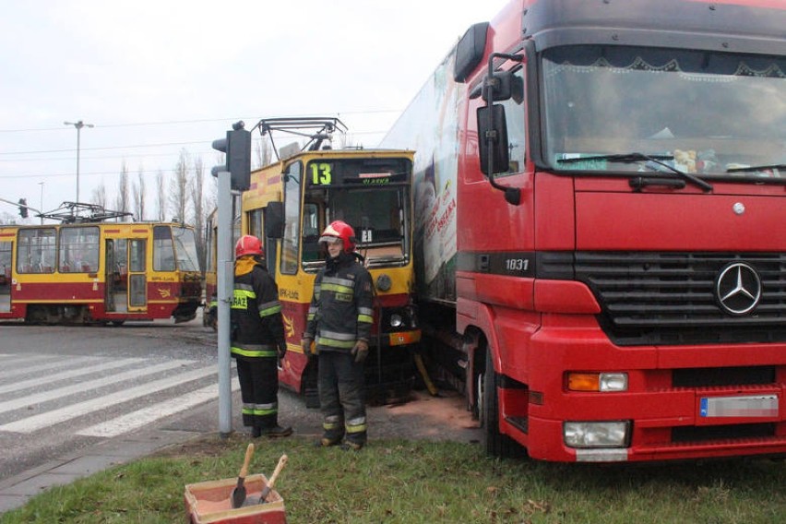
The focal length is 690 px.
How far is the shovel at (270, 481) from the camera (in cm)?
358.8
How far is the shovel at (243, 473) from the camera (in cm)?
370.9
